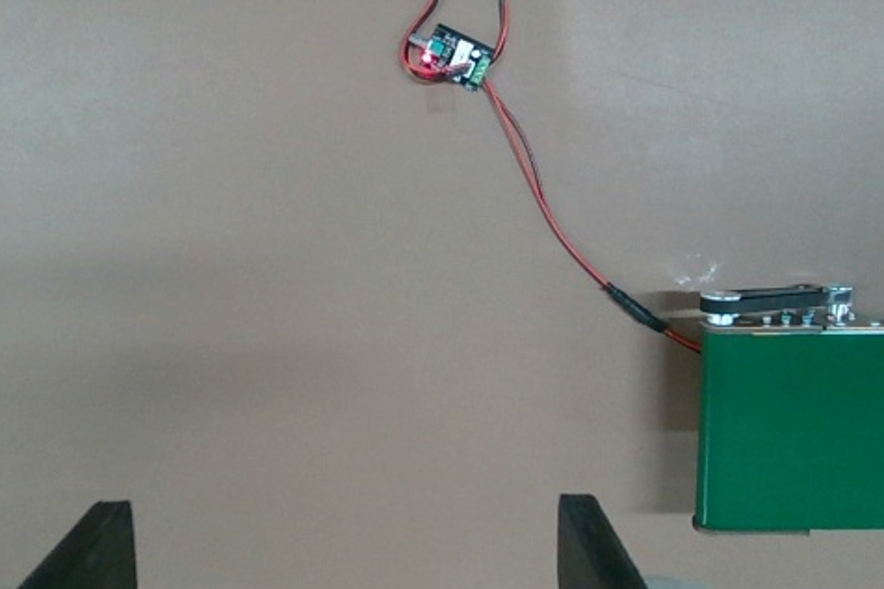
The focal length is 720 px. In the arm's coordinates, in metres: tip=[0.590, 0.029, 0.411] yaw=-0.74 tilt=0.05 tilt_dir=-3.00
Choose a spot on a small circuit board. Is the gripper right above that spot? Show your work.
Small circuit board: at (457, 56)
Where the gripper would land: (401, 251)
Error right in the image ≈ 0.047 m
Error up in the image ≈ 0.151 m
Image right, in the arm's axes = (cos(yaw), sin(yaw)) = (cos(-0.74), sin(-0.74)) = (0.738, -0.674)
Image up, in the arm's axes = (-sin(yaw), cos(yaw)) = (0.674, 0.738)
Move = error right · image right + error up · image up = 0.047 · (0.738, -0.674) + 0.151 · (0.674, 0.738) = (0.136, 0.080) m
Target = tip + move = (0.590, 0.029) + (0.136, 0.080) = (0.726, 0.109) m
Length of the move = √(0.136² + 0.080²) = 0.158 m
Lined up (within 0.02 m)? 0.158 ≥ 0.02, so no
